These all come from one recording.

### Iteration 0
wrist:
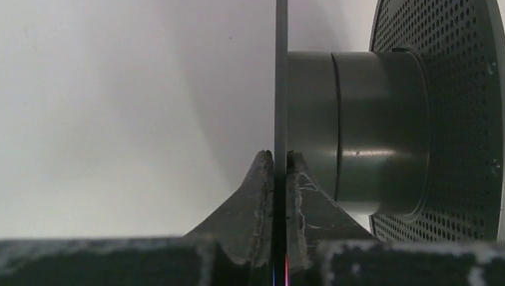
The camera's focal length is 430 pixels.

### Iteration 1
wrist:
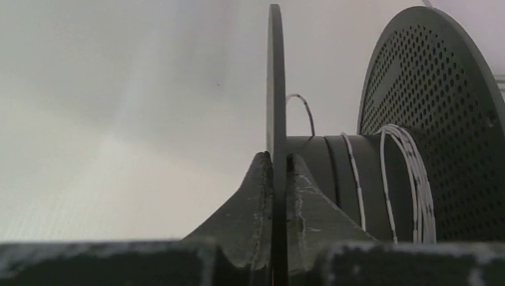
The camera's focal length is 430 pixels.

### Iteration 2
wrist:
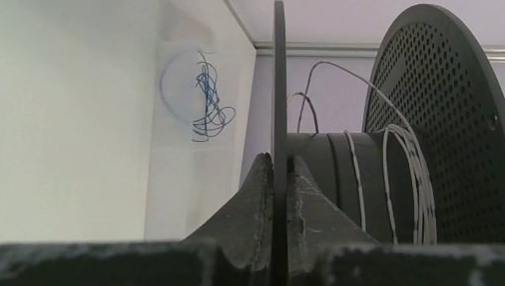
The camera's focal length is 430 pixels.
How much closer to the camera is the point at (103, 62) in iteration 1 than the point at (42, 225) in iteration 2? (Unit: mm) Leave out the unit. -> 97

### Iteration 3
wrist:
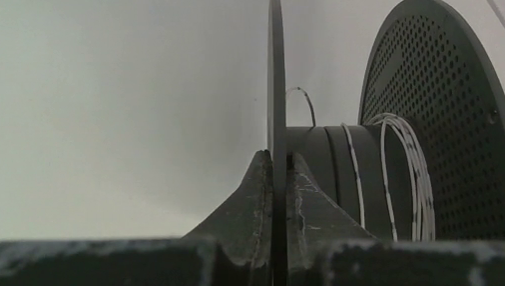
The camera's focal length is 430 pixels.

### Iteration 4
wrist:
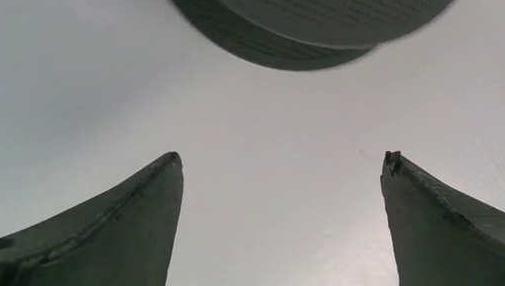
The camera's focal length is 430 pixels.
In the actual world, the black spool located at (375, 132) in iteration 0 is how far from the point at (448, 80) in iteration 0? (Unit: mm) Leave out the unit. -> 33

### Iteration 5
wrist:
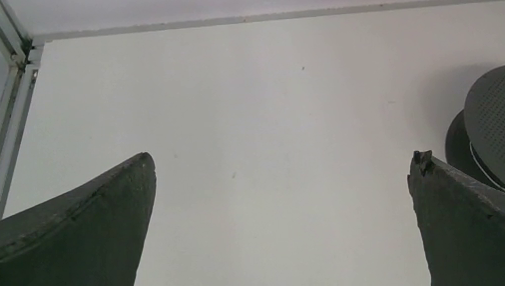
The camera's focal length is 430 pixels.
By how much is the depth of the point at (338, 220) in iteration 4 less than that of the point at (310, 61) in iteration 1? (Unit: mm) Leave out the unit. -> 195
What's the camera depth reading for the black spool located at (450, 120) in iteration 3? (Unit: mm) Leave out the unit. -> 137
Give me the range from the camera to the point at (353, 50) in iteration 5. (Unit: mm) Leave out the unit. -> 589
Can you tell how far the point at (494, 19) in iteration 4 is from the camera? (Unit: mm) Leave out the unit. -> 314
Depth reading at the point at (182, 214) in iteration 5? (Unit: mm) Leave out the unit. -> 460
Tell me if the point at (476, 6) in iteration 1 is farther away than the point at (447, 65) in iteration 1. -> Yep.
